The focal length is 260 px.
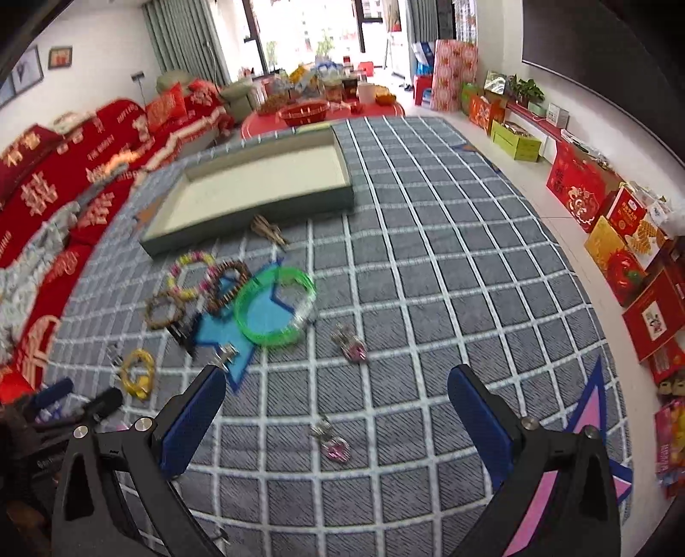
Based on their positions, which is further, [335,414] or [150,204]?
[150,204]

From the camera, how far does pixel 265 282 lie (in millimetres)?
242

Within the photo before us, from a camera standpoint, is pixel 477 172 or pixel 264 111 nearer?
pixel 477 172

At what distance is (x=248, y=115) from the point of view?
202.6cm

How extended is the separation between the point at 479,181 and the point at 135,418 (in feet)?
1.59

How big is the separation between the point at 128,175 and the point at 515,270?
1488mm

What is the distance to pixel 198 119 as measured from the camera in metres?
1.46

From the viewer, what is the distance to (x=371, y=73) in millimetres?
2973

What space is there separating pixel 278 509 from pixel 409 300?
0.620 feet

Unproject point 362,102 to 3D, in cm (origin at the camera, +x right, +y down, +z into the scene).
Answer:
(11.6, -80.5, 90.2)

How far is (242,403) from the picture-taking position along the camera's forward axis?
0.18 m

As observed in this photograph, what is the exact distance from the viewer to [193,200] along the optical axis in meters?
0.36

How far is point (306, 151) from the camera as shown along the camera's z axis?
39.3 cm

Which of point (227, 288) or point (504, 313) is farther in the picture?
point (227, 288)

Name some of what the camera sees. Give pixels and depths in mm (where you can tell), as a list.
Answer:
- pink earring [331, 439]: 157 mm
- green bangle [274, 306]

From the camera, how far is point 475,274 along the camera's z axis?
0.711 ft

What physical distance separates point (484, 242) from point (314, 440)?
0.24 meters

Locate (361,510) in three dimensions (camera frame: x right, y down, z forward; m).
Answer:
(0.017, 0.140, 0.125)
